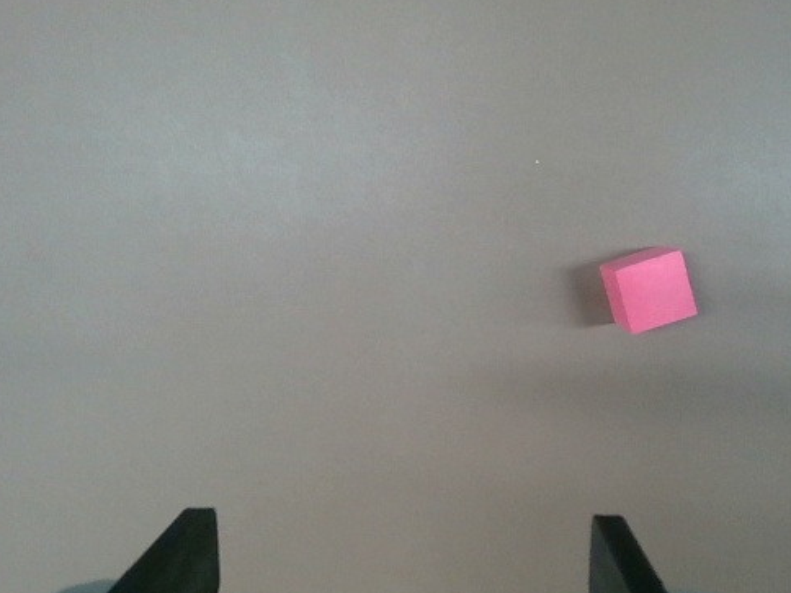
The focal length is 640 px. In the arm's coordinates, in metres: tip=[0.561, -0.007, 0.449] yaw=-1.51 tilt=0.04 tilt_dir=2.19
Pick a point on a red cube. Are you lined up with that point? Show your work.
Red cube: at (649, 288)
Going straight down, the gripper lands at: (450, 324)
Error right in the picture ≈ 0.175 m
Error up in the picture ≈ 0.036 m
Picture right, in the arm's axes = (cos(yaw), sin(yaw)) = (cos(-1.51), sin(-1.51)) = (0.061, -0.998)
Picture up, in the arm's axes = (-sin(yaw), cos(yaw)) = (0.998, 0.061)
Move = error right * picture right + error up * picture up = 0.175 * (0.061, -0.998) + 0.036 * (0.998, 0.061) = (0.047, -0.172) m
Target = tip + move = (0.561, -0.007) + (0.047, -0.172) = (0.608, -0.179) m
Distance to move = sqrt(0.047^2 + (-0.172)^2) = 0.178 m
Lined up (within 0.02 m)? 0.178 >= 0.02, so no
